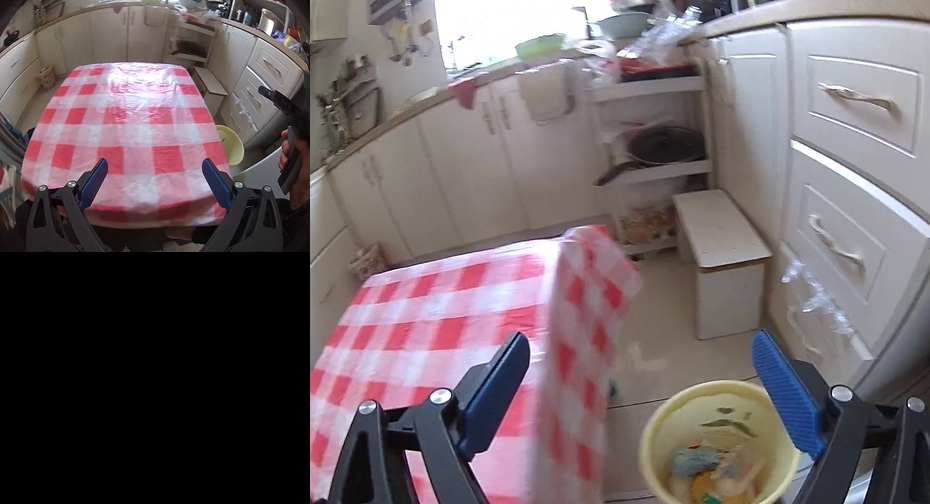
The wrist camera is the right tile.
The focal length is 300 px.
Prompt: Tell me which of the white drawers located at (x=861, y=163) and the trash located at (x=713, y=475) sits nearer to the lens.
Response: the white drawers

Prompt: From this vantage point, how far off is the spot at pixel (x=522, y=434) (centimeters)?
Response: roughly 20.9 centimeters

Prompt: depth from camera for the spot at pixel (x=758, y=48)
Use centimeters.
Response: roughly 44.3 centimeters

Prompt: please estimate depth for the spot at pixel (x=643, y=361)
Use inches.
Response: roughly 29.0 inches

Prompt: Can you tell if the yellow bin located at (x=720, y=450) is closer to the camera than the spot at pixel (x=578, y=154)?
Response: yes

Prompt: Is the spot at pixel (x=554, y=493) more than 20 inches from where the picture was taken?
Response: no

